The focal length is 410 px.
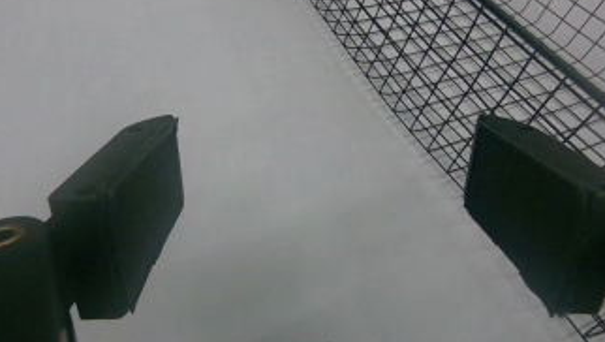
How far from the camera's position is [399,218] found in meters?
0.173

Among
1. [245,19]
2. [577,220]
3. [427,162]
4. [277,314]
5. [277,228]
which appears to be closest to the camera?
[577,220]

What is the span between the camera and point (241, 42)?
232 mm

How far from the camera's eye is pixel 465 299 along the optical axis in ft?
0.509

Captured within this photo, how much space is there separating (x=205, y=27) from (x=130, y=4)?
5.0 cm

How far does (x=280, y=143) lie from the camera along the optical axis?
190 millimetres

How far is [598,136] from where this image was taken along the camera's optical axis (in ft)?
0.724

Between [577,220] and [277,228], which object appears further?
[277,228]

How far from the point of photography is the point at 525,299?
0.518 ft

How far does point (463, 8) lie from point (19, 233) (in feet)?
0.985

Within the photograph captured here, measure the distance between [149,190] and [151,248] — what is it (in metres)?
0.013

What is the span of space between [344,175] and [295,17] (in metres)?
0.123

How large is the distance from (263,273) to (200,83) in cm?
10.7

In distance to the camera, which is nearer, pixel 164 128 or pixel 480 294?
pixel 164 128

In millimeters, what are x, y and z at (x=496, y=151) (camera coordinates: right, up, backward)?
(44, 5, -93)

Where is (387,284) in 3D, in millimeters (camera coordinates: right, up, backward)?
(32, -42, -155)

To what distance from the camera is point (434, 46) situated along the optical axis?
0.252 meters

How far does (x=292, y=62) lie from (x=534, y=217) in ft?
0.549

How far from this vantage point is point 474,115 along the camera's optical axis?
0.216 meters

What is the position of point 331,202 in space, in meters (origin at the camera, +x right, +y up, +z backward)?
(0.012, -0.013, -0.174)

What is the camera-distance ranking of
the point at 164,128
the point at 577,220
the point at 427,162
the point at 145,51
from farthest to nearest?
the point at 145,51 → the point at 427,162 → the point at 164,128 → the point at 577,220

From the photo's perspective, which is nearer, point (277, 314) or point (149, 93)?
point (277, 314)

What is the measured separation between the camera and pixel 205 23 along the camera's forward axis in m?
0.238
